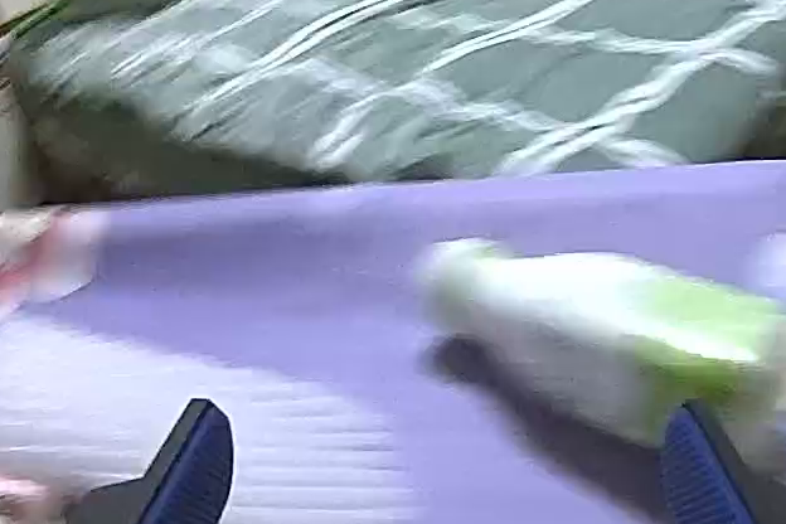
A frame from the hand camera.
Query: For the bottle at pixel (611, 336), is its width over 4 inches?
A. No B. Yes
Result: A
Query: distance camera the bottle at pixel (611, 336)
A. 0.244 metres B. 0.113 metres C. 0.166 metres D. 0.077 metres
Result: A
